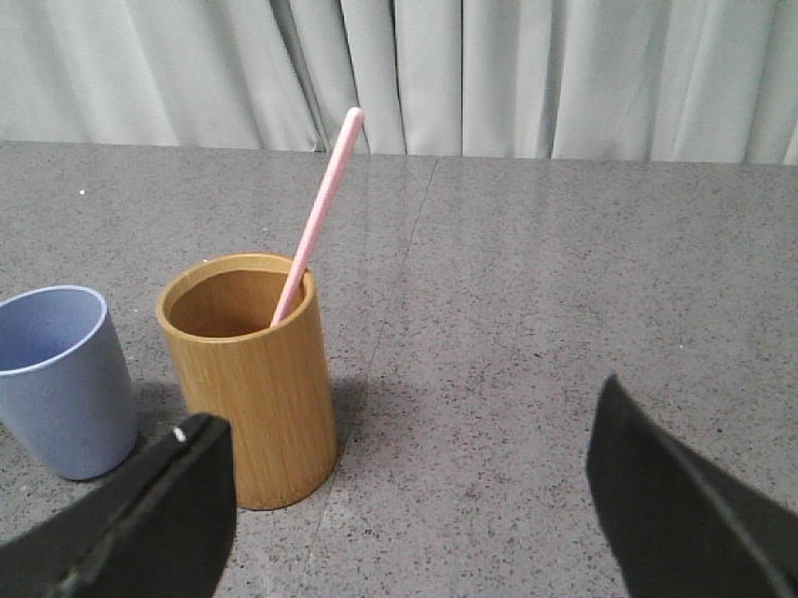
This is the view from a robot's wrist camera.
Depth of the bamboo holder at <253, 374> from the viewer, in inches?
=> 12.0 inches
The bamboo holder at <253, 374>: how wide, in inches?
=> 3.0 inches
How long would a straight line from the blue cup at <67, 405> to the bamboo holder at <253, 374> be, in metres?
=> 0.120 metres
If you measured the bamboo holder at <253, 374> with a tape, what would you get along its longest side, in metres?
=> 0.149 metres
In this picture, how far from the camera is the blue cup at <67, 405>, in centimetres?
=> 34.4 centimetres
